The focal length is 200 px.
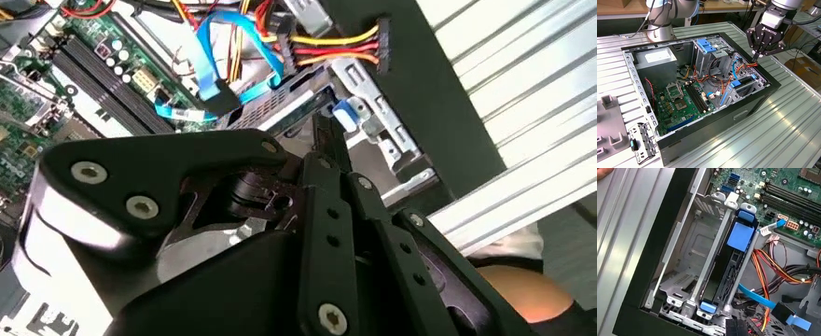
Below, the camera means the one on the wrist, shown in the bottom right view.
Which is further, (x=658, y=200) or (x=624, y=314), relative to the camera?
(x=658, y=200)

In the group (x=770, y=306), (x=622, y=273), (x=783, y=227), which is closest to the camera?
(x=770, y=306)

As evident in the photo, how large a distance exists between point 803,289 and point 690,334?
0.245 m

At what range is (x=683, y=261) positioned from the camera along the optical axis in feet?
1.241

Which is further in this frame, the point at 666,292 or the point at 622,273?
the point at 622,273

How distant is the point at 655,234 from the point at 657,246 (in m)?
0.012

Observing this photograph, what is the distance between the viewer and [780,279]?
306 millimetres

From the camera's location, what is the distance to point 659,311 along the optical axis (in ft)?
0.702

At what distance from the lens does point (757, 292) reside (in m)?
0.296

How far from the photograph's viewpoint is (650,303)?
215 mm

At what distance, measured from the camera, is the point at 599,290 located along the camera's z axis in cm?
40.3

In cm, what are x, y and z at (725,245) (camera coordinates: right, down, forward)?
(1.8, -0.7, 21.9)

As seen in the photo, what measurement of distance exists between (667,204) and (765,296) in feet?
0.619

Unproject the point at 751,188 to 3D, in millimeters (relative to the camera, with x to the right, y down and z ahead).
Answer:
(75, -110, 348)

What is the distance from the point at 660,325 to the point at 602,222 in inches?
10.80

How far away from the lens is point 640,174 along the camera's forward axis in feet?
1.266

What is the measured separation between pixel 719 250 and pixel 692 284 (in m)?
0.106

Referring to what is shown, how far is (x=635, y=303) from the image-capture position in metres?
0.211

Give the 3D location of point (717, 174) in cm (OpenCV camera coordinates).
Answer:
(1.6, -13.5, 34.9)

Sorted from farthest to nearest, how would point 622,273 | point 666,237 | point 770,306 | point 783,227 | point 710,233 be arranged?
point 622,273
point 710,233
point 783,227
point 770,306
point 666,237

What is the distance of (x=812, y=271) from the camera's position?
30.2 cm

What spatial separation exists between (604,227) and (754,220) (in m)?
0.307

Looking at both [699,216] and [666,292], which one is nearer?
[666,292]
